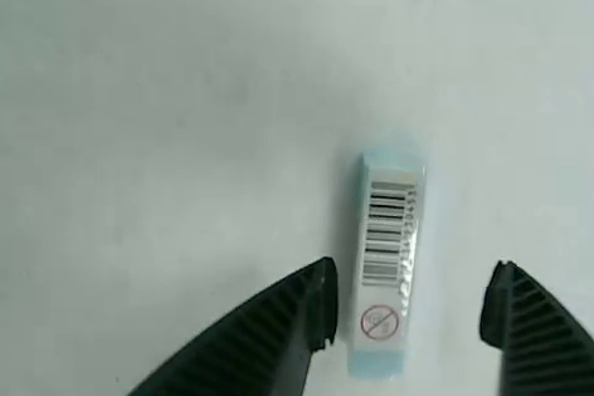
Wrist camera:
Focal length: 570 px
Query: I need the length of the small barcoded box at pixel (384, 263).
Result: 7 centimetres end to end.
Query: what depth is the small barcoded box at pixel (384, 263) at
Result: Close to 16 centimetres.
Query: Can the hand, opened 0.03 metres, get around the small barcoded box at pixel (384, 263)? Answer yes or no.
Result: Yes
